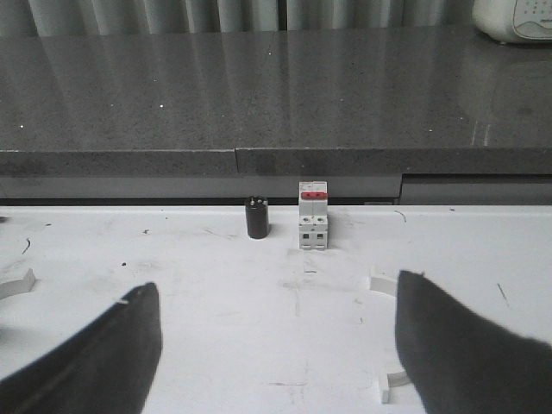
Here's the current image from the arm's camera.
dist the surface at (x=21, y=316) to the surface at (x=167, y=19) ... 36.2 in
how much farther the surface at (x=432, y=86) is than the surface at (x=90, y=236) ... 5.0 in
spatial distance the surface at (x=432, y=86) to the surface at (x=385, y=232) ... 11.8 in
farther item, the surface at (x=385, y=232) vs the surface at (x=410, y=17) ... the surface at (x=410, y=17)
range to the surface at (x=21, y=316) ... 18.6 in
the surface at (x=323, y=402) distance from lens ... 14.8 in
